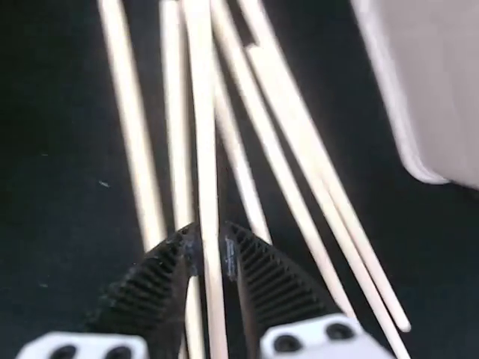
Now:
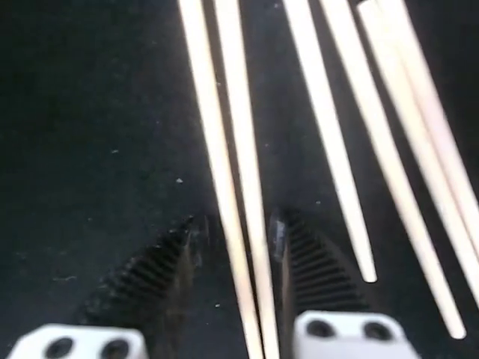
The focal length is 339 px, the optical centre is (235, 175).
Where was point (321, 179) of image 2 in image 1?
[229, 179]
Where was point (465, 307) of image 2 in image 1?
[353, 298]
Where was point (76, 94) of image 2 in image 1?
[17, 93]
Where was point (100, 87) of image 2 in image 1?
[40, 89]
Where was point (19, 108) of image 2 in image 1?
out of view
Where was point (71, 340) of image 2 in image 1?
on the gripper
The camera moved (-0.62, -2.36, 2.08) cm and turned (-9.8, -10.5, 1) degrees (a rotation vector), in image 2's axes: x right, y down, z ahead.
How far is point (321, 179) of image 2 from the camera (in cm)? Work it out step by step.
Same point in image 1: (229, 179)
Lens distortion: small
Without the rotation = (229, 179) rotated by (9.8, 10.5, -1) degrees = (292, 120)
Shift in y = 120 - 179 = -59 px
Pixels from centre = 120 - 175 = -55 px
Depth = (focal length * move down - pixels from centre * move ahead) / shift = (339 * (-2.36) - (-55) * 2.08) / (-59) = (-800.04 - (-114.4)) / (-59) = -685.64 / (-59) = 11.6 cm
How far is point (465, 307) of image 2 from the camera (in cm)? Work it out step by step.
Same point in image 1: (353, 298)
Lens distortion: small
Without the rotation = (353, 298) rotated by (9.8, 10.5, -1) degrees = (422, 240)
Shift in y = 240 - 307 = -67 px
Pixels from centre = 240 - 175 = 65 px
Depth = (focal length * move down - pixels from centre * move ahead) / shift = (339 * (-2.36) - 65 * 2.08) / (-67) = (-800.04 - 135.2) / (-67) = -935.24 / (-67) = 14.0 cm
